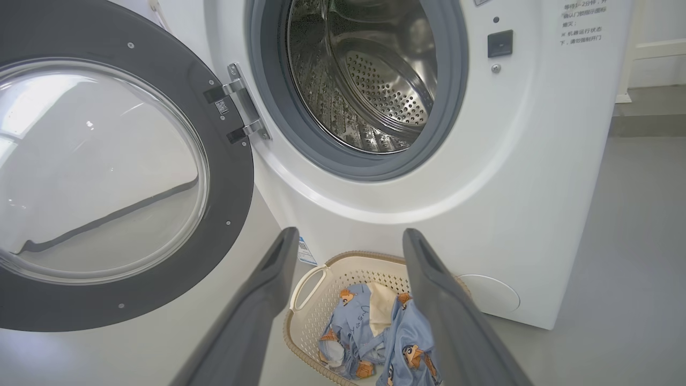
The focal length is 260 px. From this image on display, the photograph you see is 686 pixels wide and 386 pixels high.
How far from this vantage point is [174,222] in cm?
45.2

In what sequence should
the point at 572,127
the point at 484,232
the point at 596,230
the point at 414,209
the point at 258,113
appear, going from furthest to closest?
the point at 596,230
the point at 258,113
the point at 414,209
the point at 484,232
the point at 572,127

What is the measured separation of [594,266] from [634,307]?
99 millimetres

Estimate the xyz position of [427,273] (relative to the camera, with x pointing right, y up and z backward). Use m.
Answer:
(0.026, -0.018, -0.079)

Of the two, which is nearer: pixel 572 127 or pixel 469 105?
pixel 572 127

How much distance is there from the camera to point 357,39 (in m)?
0.649

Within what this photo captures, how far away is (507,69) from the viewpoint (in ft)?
0.857

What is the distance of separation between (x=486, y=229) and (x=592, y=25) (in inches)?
9.54

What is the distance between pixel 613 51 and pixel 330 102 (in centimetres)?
56.9

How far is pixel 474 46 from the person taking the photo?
10.46 inches

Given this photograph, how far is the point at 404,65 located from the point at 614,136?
762 millimetres

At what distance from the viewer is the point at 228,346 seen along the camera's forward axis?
0.202 feet

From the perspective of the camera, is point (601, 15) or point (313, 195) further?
point (313, 195)

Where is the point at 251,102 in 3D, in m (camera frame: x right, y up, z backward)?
(-0.163, 0.203, -0.481)

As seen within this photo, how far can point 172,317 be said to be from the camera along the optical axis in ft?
2.491

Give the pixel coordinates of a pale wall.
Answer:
[657,32]

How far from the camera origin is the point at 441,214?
0.393 metres

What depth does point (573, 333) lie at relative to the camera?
43.4 cm
